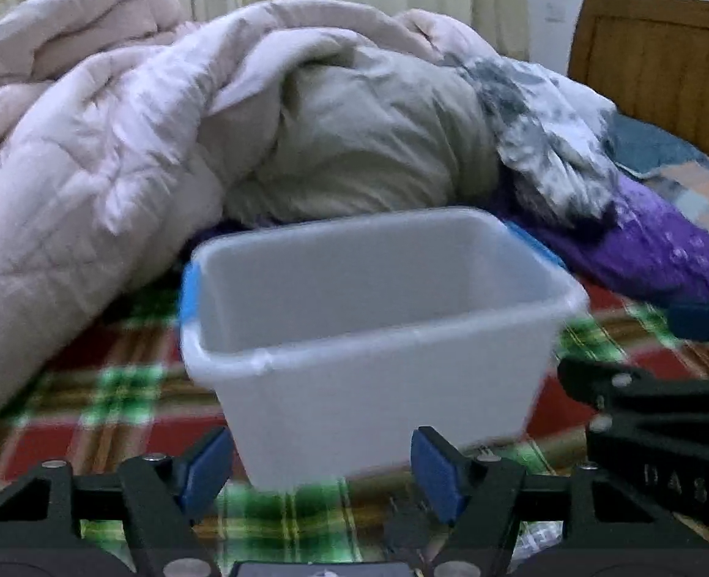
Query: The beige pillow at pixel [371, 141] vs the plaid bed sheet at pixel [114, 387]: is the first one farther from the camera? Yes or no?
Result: yes
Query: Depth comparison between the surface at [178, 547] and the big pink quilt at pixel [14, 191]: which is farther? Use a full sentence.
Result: Of the surface at [178, 547] and the big pink quilt at pixel [14, 191], the one sitting further away is the big pink quilt at pixel [14, 191].
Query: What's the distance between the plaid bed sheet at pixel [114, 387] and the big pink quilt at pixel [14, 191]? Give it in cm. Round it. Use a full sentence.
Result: Measured in 3D, the distance from the plaid bed sheet at pixel [114, 387] to the big pink quilt at pixel [14, 191] is 23 centimeters.
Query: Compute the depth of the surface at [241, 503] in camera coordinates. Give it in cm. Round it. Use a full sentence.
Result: From the viewpoint of this photo, the surface at [241, 503] is 30 centimeters away.
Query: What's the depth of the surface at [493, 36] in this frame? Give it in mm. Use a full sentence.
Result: The surface at [493, 36] appears at a camera distance of 1828 millimeters.
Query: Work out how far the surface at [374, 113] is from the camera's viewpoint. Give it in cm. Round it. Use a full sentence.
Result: Along the camera's viewing axis, the surface at [374, 113] is 55 centimeters out.
